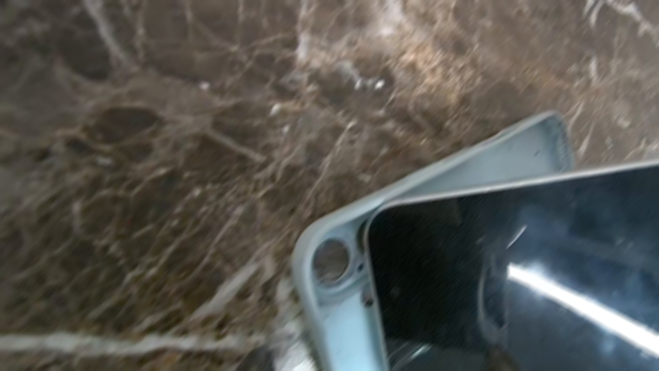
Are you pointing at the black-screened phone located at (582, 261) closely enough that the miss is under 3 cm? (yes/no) no
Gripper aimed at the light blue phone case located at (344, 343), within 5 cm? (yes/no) yes
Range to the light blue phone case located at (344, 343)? Estimated at 11.9 cm.
